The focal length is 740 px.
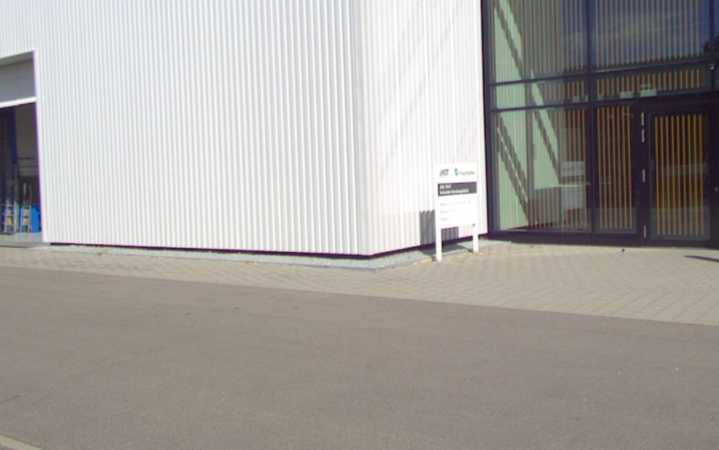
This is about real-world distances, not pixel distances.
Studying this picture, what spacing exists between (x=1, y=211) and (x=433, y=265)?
18.0 m

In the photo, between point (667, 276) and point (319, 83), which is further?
point (319, 83)

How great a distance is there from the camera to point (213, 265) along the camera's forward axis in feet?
41.4

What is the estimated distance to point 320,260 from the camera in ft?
39.8

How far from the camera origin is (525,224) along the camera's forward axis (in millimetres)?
15910

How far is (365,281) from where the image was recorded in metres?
10.1

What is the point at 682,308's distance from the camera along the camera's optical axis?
7.20 metres

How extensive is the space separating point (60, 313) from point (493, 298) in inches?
202

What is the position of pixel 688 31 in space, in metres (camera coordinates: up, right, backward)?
(3.12, 5.47, -11.94)

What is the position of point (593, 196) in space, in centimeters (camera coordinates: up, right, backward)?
(50, 422, -1309)

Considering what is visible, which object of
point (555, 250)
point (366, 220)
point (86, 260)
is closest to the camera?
point (366, 220)

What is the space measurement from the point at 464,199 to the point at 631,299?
465 centimetres

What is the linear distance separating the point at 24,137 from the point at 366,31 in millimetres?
16446

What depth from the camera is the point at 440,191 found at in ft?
38.1

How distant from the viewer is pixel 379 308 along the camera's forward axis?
805 centimetres

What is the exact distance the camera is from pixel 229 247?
1348 centimetres

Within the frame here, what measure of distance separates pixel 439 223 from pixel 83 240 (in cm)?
852

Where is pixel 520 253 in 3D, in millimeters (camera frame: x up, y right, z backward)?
(-465, 2751, -12503)

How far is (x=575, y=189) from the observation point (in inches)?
520

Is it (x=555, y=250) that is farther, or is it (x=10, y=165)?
(x=10, y=165)

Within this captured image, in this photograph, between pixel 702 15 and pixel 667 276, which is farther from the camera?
pixel 702 15

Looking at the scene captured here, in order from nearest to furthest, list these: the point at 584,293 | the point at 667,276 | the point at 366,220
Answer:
the point at 584,293, the point at 667,276, the point at 366,220

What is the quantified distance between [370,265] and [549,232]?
20.7 ft
